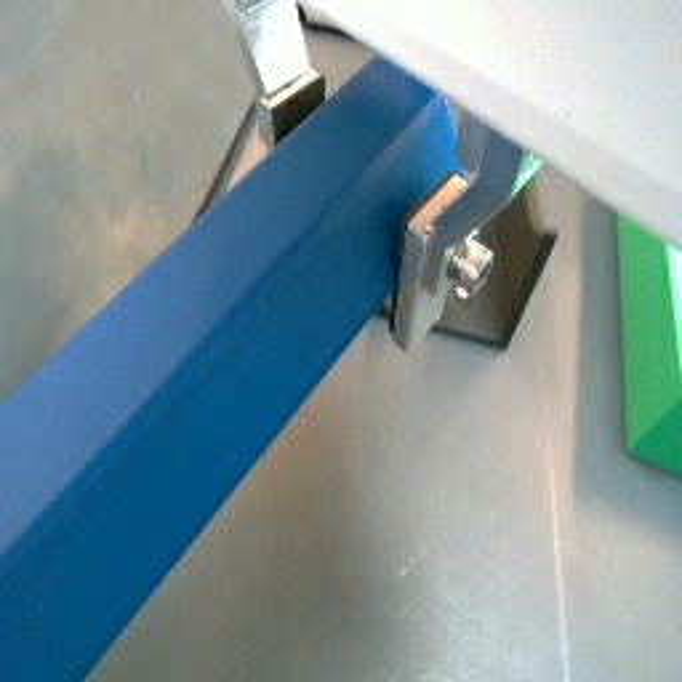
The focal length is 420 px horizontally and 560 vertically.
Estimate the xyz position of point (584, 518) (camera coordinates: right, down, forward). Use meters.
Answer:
(0.133, 0.071, 0.219)

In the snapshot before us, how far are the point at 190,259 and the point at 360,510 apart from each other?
0.154 m

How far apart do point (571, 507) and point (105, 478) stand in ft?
0.748

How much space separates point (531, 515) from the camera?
0.717ft

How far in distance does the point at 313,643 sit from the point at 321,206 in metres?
0.155

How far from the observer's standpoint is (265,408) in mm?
103

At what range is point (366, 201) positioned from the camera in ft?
0.352

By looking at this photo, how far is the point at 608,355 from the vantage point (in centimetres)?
26.9

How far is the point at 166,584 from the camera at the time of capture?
0.197 meters

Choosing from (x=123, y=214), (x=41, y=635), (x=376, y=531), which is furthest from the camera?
(x=123, y=214)

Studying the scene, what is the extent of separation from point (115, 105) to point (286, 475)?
21.6 centimetres

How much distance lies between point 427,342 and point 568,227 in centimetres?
15.3

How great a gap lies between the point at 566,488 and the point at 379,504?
0.340ft

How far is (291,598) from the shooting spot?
196mm

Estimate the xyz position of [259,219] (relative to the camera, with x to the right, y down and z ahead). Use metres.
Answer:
(-0.018, -0.022, 0.099)

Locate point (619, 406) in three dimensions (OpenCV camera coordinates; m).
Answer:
(0.175, 0.030, 0.251)

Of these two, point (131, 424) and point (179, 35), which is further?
point (179, 35)

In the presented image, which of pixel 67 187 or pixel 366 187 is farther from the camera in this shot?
pixel 67 187

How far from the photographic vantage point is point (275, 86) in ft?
0.423

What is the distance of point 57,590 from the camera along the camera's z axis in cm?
7.8

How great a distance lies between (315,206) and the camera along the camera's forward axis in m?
0.100

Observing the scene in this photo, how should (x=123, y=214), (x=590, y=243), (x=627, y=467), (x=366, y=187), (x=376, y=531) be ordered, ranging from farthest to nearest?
(x=590, y=243)
(x=123, y=214)
(x=627, y=467)
(x=376, y=531)
(x=366, y=187)

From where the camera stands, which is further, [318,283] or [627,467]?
[627,467]
